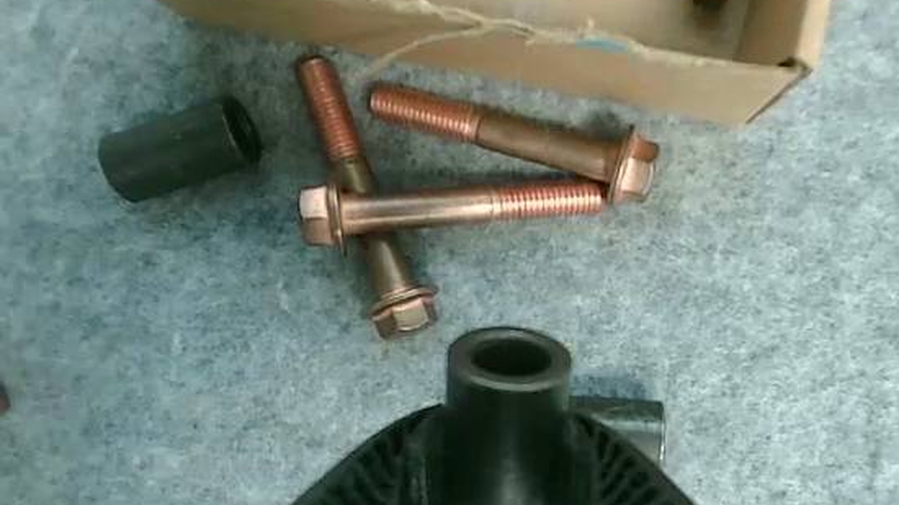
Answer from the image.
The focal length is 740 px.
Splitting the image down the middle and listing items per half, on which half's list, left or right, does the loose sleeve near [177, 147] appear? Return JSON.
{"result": "left"}
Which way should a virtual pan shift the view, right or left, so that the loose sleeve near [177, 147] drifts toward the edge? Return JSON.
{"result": "right"}
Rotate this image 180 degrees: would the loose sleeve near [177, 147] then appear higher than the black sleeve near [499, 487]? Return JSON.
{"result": "no"}
